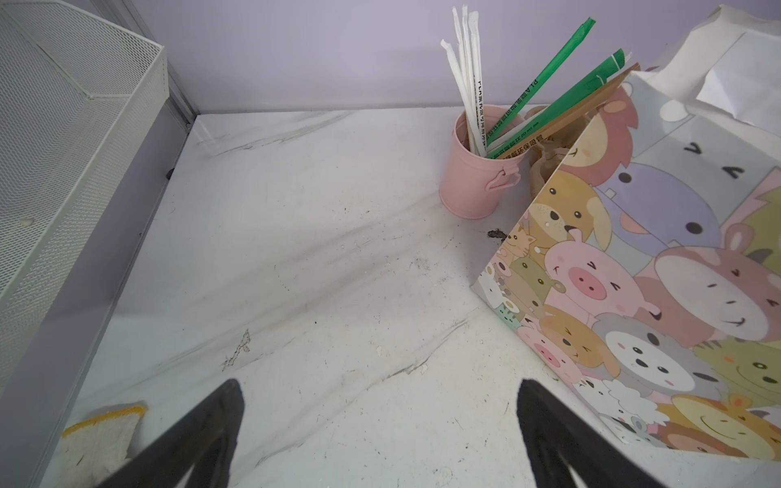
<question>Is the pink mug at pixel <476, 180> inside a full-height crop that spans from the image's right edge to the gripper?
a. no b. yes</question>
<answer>b</answer>
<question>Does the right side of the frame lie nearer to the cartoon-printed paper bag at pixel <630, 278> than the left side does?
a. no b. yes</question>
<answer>b</answer>
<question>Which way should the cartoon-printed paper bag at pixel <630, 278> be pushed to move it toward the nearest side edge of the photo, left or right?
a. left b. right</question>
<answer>b</answer>
